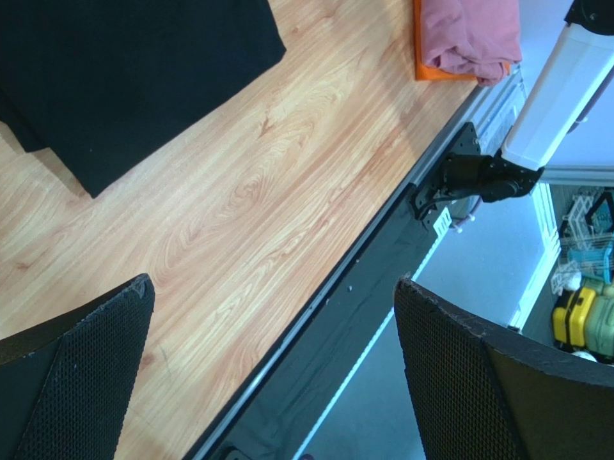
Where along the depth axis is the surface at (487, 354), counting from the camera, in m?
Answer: The depth is 0.087 m.
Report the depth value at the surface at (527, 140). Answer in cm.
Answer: Around 51.7 cm.
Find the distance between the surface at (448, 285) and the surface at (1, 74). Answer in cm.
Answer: Just about 69.4 cm.
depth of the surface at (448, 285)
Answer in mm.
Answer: 748 mm or so.
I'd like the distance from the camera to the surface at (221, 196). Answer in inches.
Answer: It's 16.3 in away.
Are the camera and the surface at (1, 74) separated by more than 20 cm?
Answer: Yes.
